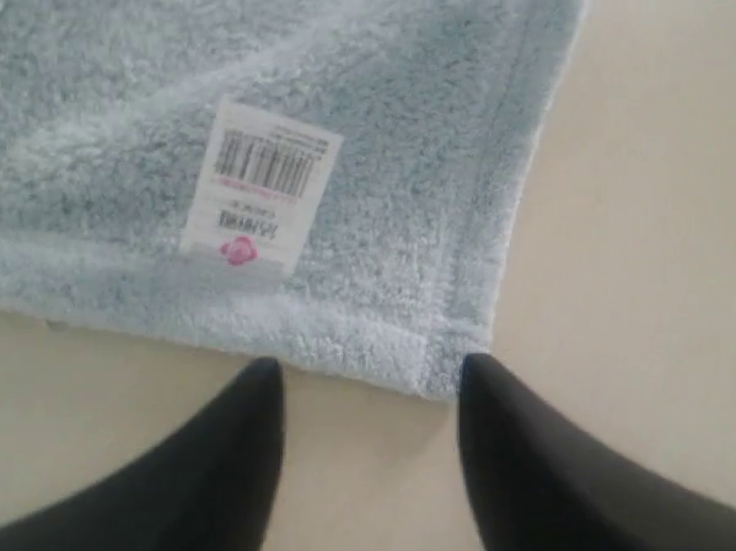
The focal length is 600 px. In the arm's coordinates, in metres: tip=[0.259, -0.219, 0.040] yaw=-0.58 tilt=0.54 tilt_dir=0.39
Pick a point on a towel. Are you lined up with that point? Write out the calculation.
Towel: at (101, 91)
Spot straight below the gripper: (317, 396)
Offset right in the picture ≈ -0.057 m
Offset up in the picture ≈ 0.080 m
Picture right, in the arm's axes = (cos(yaw), sin(yaw)) = (cos(-0.58), sin(-0.58)) = (0.836, -0.548)
Picture up, in the arm's axes = (-sin(yaw), cos(yaw)) = (0.548, 0.836)
Move = offset right · picture right + offset up · picture up = -0.057 · (0.836, -0.548) + 0.080 · (0.548, 0.836) = (-0.004, 0.098) m
New position = tip + move = (0.259, -0.219) + (-0.004, 0.098) = (0.255, -0.121) m
Distance to move = √((-0.004)² + 0.098²) = 0.098 m
Lined up (within 0.02 m)? 0.098 ≥ 0.02, so no
